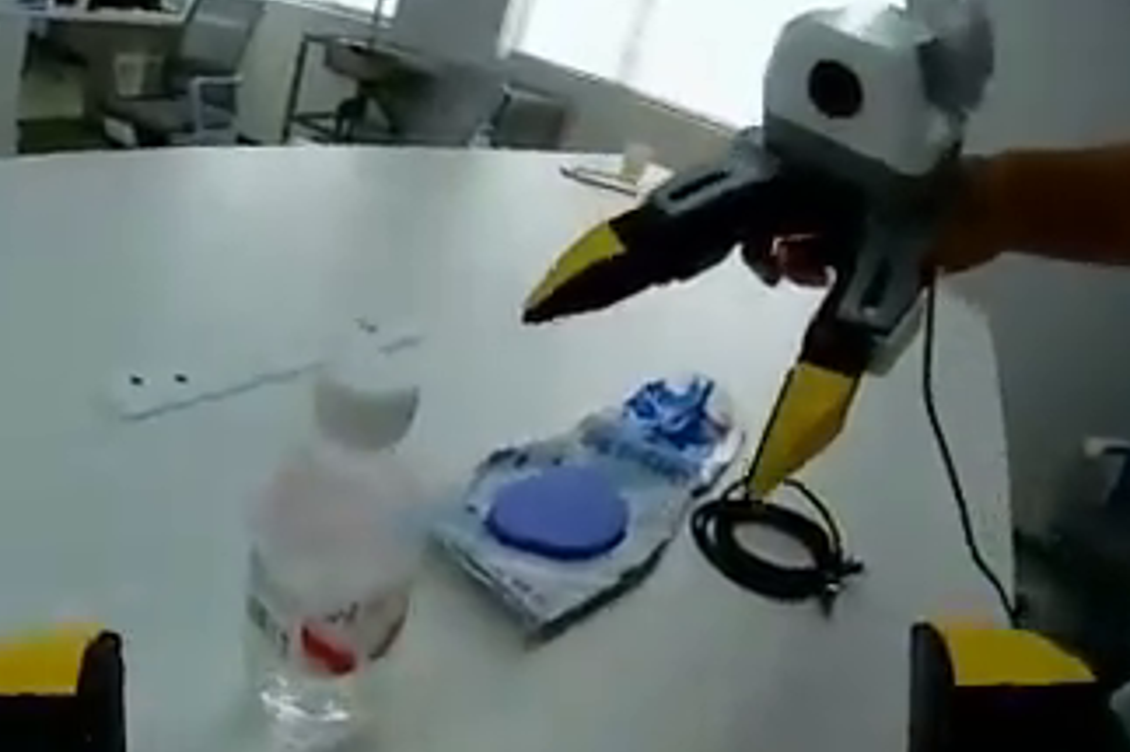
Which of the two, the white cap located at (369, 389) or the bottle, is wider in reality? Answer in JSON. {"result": "bottle"}
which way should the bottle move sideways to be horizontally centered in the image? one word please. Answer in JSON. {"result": "right"}
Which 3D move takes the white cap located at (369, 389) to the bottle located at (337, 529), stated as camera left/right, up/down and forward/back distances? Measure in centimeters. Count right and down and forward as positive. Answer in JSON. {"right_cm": -1.3, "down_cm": 4.6, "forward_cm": 0.8}
